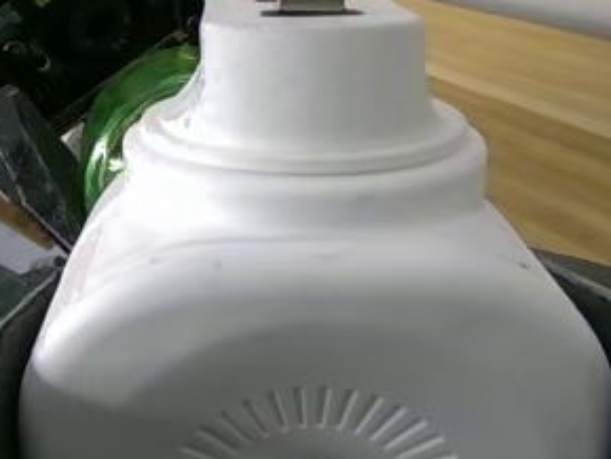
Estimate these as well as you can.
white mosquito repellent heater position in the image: (307, 392)
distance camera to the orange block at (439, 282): can't see any orange block
